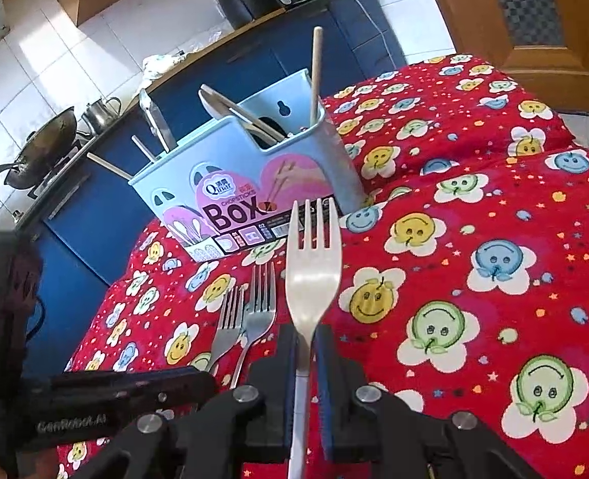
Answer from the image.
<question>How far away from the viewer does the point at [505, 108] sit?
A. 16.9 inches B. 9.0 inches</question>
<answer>B</answer>
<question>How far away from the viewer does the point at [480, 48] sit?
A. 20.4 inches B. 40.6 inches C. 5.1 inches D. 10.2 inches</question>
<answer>B</answer>
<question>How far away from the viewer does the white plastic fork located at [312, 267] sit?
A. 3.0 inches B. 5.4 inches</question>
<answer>B</answer>
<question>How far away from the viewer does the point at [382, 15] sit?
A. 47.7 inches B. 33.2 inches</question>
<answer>A</answer>
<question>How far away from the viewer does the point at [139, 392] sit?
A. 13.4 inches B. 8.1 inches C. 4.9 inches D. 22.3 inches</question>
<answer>C</answer>
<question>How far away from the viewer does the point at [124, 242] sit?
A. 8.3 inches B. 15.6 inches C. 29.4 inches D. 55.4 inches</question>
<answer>C</answer>
